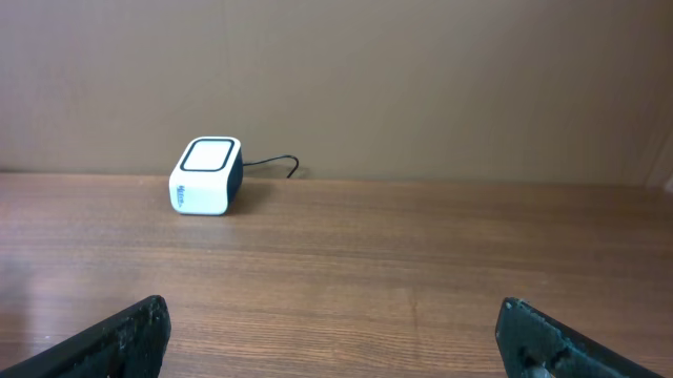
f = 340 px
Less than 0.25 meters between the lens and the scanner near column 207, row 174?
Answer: No.
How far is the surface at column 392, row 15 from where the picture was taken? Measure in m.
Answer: 0.520 meters.
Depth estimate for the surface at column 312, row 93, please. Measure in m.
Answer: 0.582 meters.
